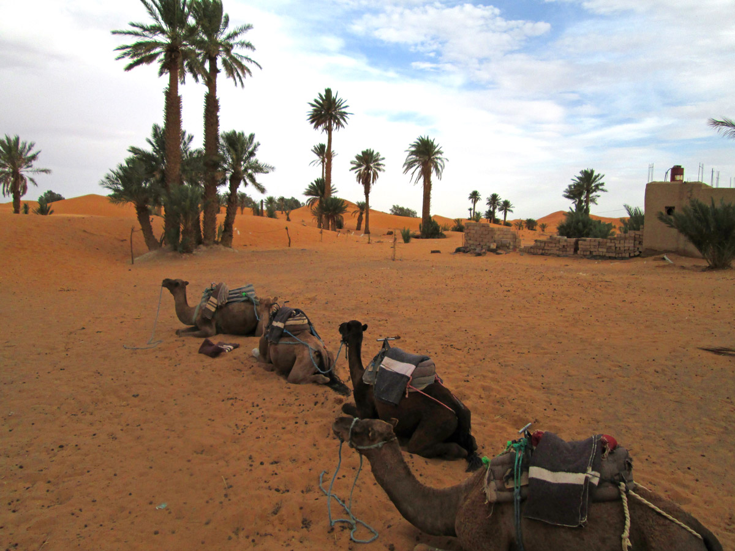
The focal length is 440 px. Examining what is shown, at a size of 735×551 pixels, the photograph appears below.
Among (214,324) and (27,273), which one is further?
(27,273)

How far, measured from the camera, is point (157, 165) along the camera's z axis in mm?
25000

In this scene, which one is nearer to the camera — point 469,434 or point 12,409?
point 469,434

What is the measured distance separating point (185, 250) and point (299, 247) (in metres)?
8.88

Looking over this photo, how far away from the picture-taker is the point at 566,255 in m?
22.2

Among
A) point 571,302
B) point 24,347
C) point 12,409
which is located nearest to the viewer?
point 12,409

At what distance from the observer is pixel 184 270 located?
18.9 metres

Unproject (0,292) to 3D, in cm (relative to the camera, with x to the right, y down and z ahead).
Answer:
(-1131, 52, 1352)

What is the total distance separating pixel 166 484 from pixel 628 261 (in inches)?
790

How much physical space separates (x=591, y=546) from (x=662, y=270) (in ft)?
50.6

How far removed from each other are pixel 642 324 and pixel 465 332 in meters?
3.42

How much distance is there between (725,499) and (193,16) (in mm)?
27592

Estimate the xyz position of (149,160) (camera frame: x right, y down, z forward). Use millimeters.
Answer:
(-12289, -6463, 24703)

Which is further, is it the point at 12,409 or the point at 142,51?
the point at 142,51

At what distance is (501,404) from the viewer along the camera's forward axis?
532 centimetres

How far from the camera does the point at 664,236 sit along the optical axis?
18.5 m

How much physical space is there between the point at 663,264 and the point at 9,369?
18828 millimetres

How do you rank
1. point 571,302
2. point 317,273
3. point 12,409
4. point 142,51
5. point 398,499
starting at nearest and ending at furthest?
point 398,499, point 12,409, point 571,302, point 317,273, point 142,51

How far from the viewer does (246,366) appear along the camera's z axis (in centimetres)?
661

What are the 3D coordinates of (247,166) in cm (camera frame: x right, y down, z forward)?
(-709, -648, 2600)

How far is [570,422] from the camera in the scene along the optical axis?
16.0ft

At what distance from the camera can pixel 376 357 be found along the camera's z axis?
14.3 feet

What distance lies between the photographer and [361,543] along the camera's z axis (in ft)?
9.89
